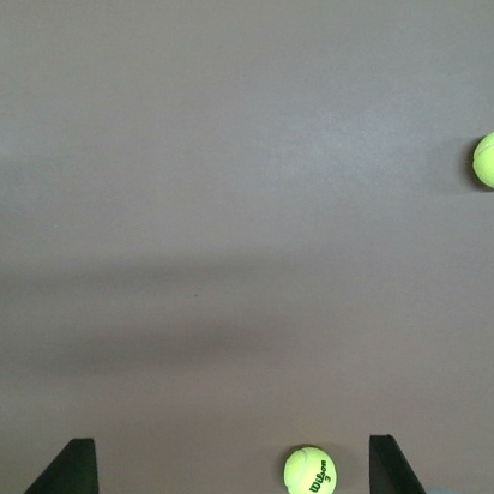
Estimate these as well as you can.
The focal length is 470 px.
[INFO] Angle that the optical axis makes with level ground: 81 deg
